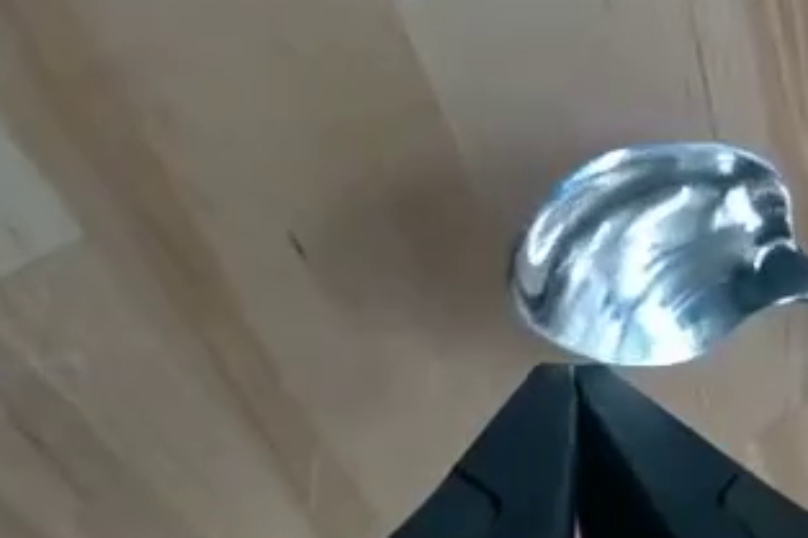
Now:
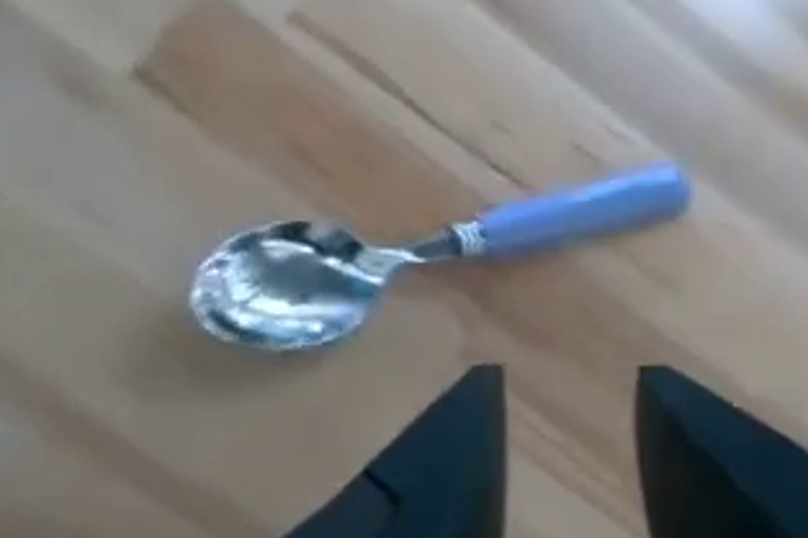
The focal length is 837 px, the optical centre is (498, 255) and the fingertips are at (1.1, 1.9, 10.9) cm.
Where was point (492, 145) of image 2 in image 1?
out of view
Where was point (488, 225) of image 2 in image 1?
out of view
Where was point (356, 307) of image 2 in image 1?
[714, 333]
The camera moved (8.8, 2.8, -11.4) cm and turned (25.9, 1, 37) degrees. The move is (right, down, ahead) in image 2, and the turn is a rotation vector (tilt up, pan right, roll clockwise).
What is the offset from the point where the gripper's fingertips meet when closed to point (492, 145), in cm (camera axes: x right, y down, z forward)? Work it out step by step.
In image 1: out of view, so can't triangulate
Estimated depth ≈ 27.0 cm
Right of the camera = (x − centre x) × depth / focal length = (492 − 498) × 27.0 / 837 = -0.2 cm
Down from the camera = (y − centre y) × depth / focal length = (145 − 255) × 27.0 / 837 = -3.5 cm
Offset = (right, down, depth) − fingertips = (-0.2, -3.5, 27.0) − (1.1, 1.9, 10.9) = (-1.3, -5.4, 16.1) cm
Between the fingers? no
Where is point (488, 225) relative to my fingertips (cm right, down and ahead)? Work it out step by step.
In image 1: out of view, so can't triangulate
Estimated depth ≈ 25.2 cm
Right of the camera = (x − centre x) × depth / focal length = (488 − 498) × 25.2 / 837 = -0.3 cm
Down from the camera = (y − centre y) × depth / focal length = (225 − 255) × 25.2 / 837 = -0.9 cm
Offset = (right, down, depth) − fingertips = (-0.3, -0.9, 25.2) − (1.1, 1.9, 10.9) = (-1.4, -2.8, 14.3) cm
Between the fingers? no
